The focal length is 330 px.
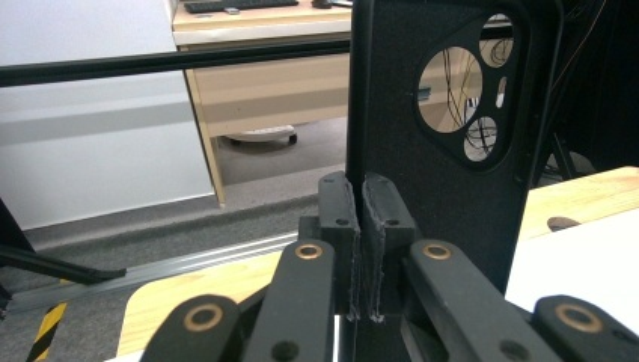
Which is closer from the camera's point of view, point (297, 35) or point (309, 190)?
point (297, 35)

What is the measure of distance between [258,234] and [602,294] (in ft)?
3.68

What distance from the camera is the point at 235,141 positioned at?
6.349ft

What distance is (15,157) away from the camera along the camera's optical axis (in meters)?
1.08

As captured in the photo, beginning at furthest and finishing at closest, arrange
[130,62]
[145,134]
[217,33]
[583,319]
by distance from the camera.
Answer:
[145,134]
[217,33]
[130,62]
[583,319]

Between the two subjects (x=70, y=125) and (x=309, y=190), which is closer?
(x=70, y=125)

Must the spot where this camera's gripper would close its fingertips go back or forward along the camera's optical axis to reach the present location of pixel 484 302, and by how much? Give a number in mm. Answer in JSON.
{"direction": "back", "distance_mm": 58}

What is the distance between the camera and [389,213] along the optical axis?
81mm

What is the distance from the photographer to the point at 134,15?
97.2cm

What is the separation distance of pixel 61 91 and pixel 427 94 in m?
1.37

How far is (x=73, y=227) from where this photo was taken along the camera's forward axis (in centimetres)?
135.4

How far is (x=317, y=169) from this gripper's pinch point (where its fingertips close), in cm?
157.0

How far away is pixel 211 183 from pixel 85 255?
0.53 m

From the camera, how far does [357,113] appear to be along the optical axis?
0.314ft

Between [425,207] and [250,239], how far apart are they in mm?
1215

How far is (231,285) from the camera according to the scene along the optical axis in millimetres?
368

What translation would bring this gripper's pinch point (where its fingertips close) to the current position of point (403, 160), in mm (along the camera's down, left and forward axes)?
(-15, -22, 11)

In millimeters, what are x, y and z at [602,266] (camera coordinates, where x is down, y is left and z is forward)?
(94, -309, 356)

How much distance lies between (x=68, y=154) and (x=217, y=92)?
556 millimetres

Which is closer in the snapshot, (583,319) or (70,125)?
(583,319)

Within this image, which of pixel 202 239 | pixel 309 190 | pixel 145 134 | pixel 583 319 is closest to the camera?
pixel 583 319

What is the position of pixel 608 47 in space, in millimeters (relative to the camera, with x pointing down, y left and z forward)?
(-468, -1013, 1144)

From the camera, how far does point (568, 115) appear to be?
51.39 inches

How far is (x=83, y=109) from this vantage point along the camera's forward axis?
3.504ft

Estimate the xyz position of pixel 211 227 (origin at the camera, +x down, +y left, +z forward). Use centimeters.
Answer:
(19.2, 44.8, 134.8)

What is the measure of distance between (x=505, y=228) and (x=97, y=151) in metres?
1.34

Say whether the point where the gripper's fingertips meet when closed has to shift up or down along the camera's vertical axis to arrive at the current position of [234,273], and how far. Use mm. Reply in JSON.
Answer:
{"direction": "down", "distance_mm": 102}
